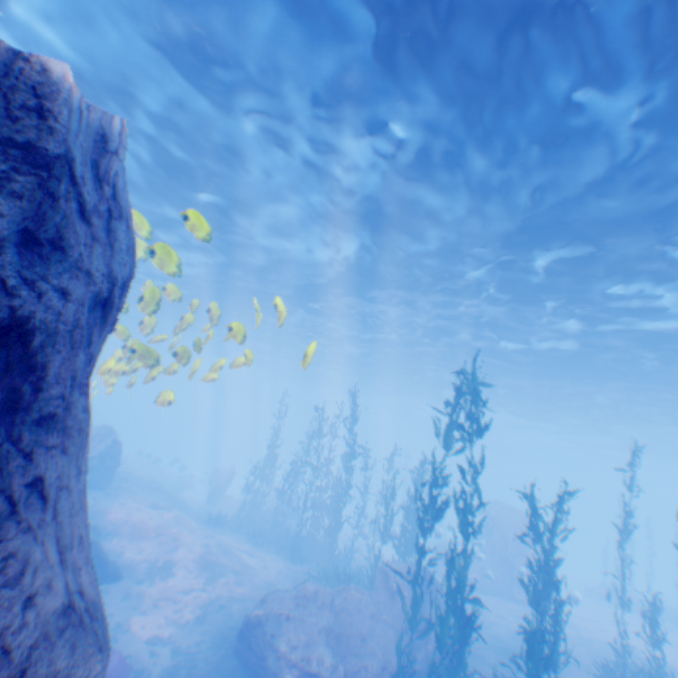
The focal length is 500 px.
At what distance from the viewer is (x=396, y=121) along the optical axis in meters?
12.6

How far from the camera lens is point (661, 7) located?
26.7ft

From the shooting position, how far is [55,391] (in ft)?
15.1

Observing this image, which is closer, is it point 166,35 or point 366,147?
point 166,35

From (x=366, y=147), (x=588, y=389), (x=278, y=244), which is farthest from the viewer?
(x=588, y=389)

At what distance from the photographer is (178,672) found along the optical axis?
47.8ft

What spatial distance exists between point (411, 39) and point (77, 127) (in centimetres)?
832

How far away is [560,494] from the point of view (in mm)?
13384

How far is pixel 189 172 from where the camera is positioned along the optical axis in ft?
58.3

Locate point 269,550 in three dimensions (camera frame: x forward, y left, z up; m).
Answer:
(24.49, 3.18, -9.58)

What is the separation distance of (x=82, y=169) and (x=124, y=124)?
1226mm

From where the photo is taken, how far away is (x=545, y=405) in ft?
134

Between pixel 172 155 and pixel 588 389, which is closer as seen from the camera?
pixel 172 155

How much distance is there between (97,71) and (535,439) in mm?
57713

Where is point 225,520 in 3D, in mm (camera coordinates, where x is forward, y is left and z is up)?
(27695, 5919, -9332)

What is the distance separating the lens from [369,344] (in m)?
35.3

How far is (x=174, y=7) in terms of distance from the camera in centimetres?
1061

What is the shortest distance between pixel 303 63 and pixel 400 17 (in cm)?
278

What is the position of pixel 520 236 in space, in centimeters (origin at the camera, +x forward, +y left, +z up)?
(1672, -625, 358)

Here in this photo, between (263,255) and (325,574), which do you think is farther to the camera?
(263,255)

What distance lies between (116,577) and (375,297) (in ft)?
52.2

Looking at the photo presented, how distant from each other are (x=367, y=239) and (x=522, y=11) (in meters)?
11.3

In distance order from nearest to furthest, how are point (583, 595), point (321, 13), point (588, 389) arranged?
point (321, 13)
point (588, 389)
point (583, 595)
